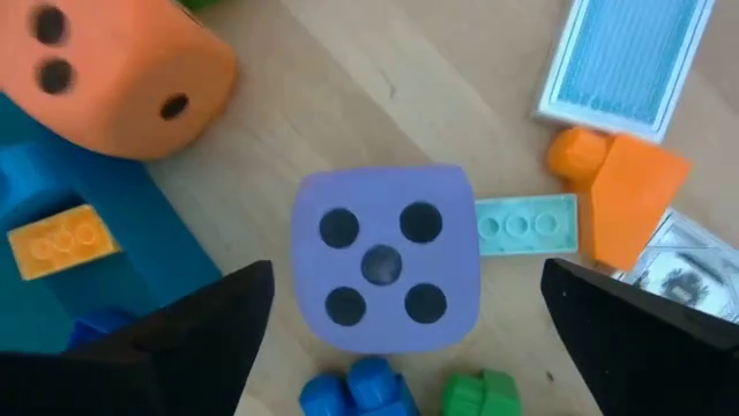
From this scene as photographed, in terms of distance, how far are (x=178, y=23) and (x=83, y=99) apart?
0.05 meters

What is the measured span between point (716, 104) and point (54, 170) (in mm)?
382

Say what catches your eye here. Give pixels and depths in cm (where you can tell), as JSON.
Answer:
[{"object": "yellow brick", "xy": [64, 244], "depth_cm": 22.7}, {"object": "purple die", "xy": [383, 257]}, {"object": "orange die", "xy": [110, 81], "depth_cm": 16.0}]

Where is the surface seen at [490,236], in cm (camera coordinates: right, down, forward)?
(6.8, 1.5, 21.3)

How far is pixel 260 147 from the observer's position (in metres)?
0.24

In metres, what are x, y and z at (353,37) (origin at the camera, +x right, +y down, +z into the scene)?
(-0.011, -0.105, 0.226)

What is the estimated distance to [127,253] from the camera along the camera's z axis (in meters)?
0.18

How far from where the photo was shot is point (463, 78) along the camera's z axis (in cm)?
22.0

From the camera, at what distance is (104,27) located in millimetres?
158

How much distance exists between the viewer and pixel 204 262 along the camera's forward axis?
0.23m

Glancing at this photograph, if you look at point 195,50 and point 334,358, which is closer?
point 195,50

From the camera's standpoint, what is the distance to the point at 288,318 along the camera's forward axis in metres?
0.24

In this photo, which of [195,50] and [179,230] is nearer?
[195,50]

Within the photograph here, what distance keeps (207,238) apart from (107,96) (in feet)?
0.35

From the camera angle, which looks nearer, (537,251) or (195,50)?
(195,50)

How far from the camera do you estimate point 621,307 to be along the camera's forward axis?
0.248 feet

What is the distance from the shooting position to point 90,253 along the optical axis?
22.5cm

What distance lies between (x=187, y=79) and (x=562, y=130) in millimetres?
209
